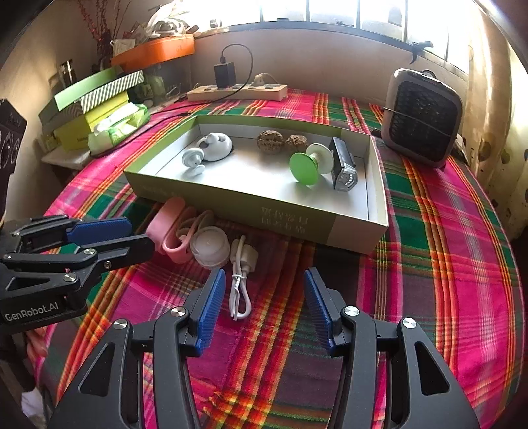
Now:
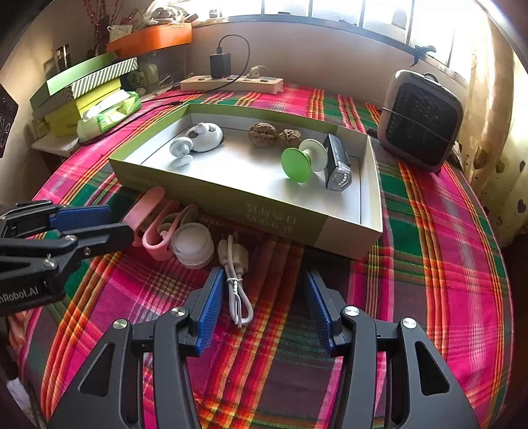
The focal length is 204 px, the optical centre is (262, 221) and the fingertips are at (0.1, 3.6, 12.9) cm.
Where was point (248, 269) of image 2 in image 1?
[256, 268]
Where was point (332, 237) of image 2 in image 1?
[342, 234]
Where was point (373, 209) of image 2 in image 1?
[379, 205]
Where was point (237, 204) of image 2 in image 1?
[250, 208]
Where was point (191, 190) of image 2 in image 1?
[206, 197]
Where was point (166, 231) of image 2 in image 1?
[184, 235]
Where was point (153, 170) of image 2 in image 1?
[167, 180]
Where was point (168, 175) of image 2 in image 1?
[183, 184]
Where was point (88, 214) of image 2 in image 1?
[106, 227]
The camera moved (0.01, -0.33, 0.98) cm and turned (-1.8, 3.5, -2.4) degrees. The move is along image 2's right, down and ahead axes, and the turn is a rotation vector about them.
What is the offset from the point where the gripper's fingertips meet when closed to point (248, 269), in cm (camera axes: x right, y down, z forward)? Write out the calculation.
Match in image 1: (256, 268)
Lens distortion: small
Corrected for the turn = (256, 268) rotated by (1.8, -3.5, 2.4) degrees = (242, 261)
Parallax in y = 261 - 269 = -8 px, too small to triangulate
Depth: about 13.2 cm
Right of the camera = (x - centre x) * depth / focal length = (248 - 262) * 13.2 / 204 = -0.9 cm
Down from the camera = (y - centre y) * depth / focal length = (269 - 221) * 13.2 / 204 = 3.1 cm
Offset = (right, down, depth) - fingertips = (-0.9, 3.1, 13.2) - (0.1, 3.6, 12.9) = (-1.0, -0.5, 0.3) cm
Between the fingers? yes
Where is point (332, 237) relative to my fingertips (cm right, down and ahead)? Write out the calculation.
Match in image 1: (342, 234)
Lens distortion: small
Corrected for the turn = (342, 234) rotated by (1.8, -3.5, 2.4) degrees = (327, 230)
Parallax in y = 230 - 237 = -7 px, too small to triangulate
Depth: about 12.6 cm
Right of the camera: about 4.6 cm
Down from the camera: about 1.1 cm
Offset = (right, down, depth) - fingertips = (4.6, 1.1, 12.6) - (0.1, 3.6, 12.9) = (4.5, -2.5, -0.3) cm
Between the fingers? no
